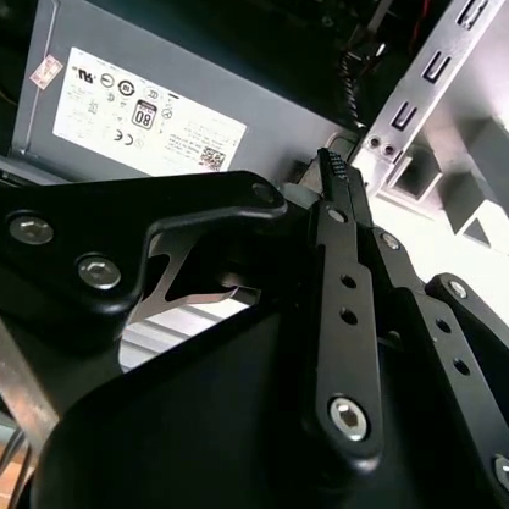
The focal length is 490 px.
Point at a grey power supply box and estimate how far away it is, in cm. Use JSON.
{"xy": [160, 75], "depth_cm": 19.9}
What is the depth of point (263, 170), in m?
0.220
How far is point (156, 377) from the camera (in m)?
0.067
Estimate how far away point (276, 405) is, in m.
0.071
